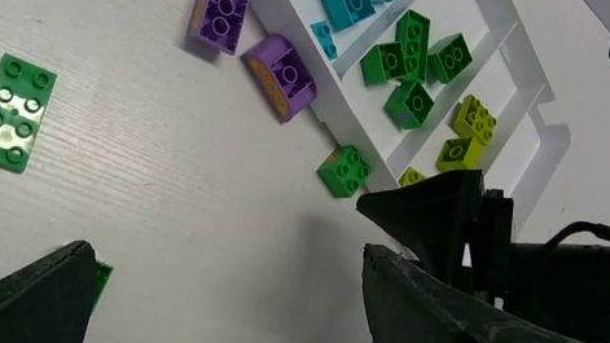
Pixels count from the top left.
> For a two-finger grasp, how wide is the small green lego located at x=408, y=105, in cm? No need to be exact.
4 cm.
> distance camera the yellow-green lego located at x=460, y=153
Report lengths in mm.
491 mm.
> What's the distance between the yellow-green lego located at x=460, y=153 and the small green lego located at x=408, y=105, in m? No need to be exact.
0.08 m.
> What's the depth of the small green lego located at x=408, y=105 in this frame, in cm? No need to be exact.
46 cm.
